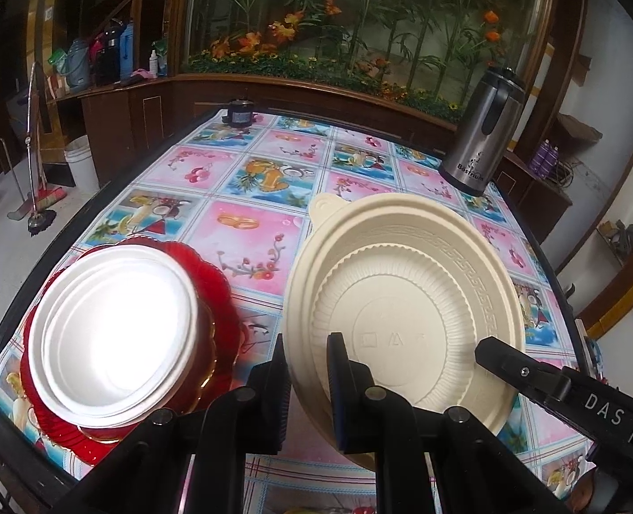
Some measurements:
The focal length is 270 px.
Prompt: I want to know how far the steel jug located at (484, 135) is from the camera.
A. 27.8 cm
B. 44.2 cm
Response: B

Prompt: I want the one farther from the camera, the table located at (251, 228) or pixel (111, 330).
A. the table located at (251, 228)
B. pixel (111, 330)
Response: A

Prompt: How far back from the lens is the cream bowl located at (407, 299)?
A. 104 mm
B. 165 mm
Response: B

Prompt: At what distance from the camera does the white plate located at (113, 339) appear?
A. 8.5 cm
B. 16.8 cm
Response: B

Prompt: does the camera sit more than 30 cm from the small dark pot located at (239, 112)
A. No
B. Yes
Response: B

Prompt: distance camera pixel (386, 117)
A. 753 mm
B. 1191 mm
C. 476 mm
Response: B

